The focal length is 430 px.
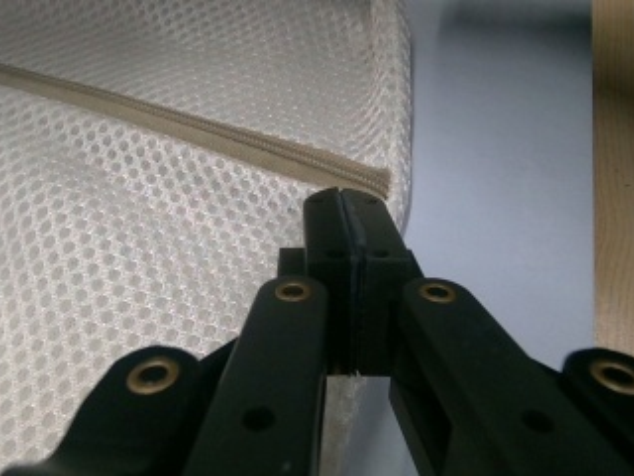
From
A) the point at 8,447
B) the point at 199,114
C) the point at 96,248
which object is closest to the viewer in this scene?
the point at 8,447

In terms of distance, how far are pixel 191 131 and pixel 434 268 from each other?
77 millimetres

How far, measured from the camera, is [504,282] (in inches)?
4.32

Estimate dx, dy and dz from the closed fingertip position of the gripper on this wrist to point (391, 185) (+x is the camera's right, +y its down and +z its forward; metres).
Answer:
(0.012, -0.016, 0.005)

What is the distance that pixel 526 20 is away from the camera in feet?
0.528

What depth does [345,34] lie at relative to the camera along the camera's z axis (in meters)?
0.146

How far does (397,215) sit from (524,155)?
0.049 metres

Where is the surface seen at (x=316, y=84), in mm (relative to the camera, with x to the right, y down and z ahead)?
(0, -49, 137)

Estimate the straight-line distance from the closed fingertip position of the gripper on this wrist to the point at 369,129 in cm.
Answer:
3.7

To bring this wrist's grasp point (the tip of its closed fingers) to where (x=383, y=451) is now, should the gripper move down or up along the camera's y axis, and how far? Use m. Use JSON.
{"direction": "down", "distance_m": 0.039}

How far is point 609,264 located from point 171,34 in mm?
160

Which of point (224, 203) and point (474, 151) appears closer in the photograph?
point (224, 203)

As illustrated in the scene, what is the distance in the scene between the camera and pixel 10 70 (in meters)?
0.134

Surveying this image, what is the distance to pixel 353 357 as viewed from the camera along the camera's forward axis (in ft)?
0.262

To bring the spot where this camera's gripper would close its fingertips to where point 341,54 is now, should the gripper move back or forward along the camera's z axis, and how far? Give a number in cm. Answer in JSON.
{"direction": "forward", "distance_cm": 3.1}

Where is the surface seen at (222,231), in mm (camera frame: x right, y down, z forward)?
(-23, -2, 107)

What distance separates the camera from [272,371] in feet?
0.184

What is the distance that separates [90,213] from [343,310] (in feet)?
0.238

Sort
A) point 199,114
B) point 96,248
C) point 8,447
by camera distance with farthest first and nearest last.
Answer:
point 199,114, point 96,248, point 8,447

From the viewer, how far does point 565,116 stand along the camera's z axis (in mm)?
138

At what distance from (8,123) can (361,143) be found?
0.102 metres

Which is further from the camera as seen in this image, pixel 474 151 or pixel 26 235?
pixel 474 151

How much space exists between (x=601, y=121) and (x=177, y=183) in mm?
150

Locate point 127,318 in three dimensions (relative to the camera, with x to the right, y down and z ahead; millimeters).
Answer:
(-42, 18, 95)

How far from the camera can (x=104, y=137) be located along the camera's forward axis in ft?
0.387

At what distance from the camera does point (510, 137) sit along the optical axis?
133 millimetres
